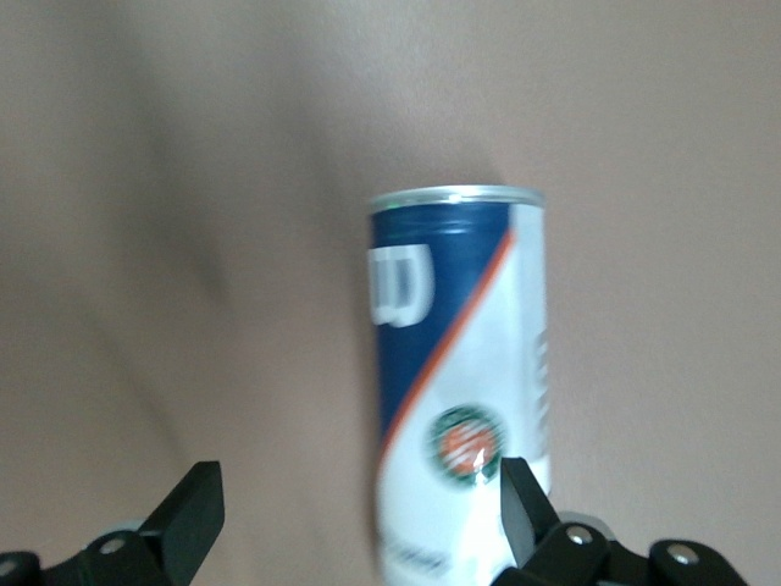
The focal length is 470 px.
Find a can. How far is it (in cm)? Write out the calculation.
Position in the image: (463, 366)
Opposite edges: (379, 388), (546, 383)
Span in the image = √((546 - 379)² + (388 - 383)²) = 167 px
True span ≈ 7.5 cm
Distance = focal length · true span / span in the image = 470 · 7.5 / 167 = 21.1 cm
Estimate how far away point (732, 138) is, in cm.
23.9
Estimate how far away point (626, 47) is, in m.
0.24
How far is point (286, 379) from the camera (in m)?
0.26
